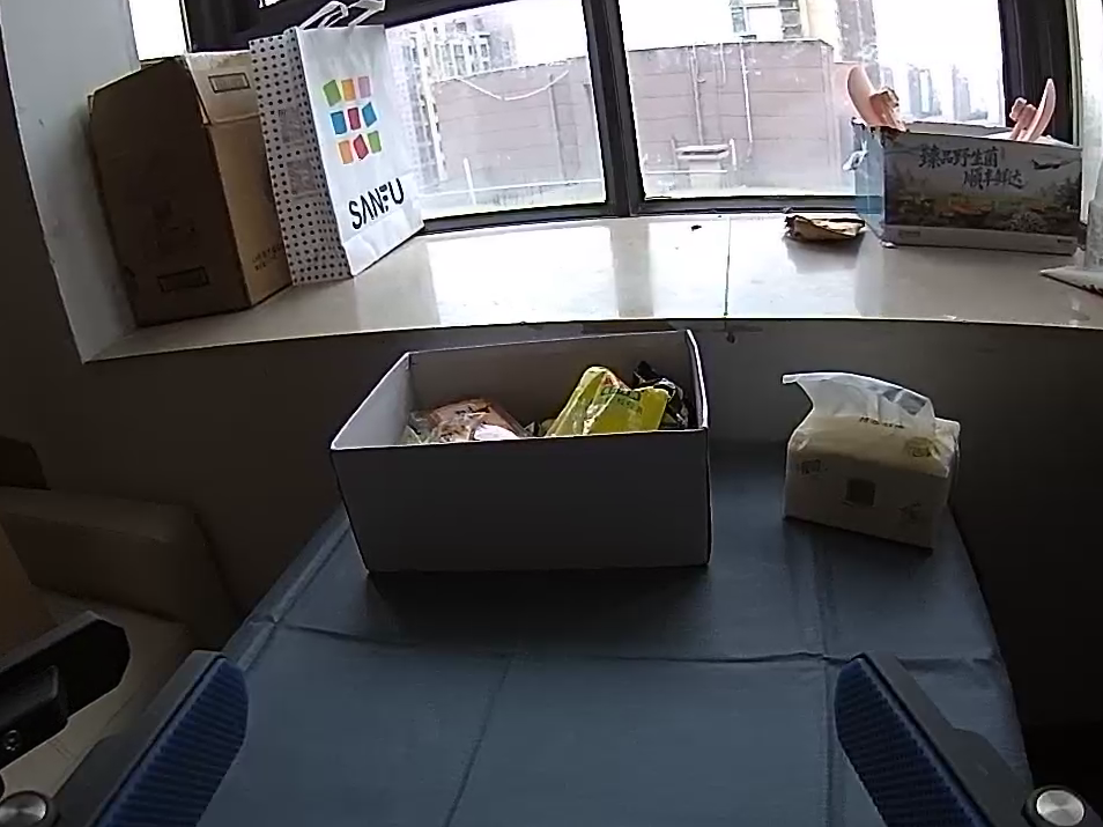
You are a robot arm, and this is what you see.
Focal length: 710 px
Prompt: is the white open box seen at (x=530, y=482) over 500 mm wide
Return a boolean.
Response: false

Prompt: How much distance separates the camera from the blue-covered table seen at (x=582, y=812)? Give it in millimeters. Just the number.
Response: 366

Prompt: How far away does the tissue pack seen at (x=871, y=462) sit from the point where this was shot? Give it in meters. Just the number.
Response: 0.506

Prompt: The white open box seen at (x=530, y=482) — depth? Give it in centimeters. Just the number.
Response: 52.9

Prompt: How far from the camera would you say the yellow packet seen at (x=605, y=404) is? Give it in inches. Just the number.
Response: 23.1

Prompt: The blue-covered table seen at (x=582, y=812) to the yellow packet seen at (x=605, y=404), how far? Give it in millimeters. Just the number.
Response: 330

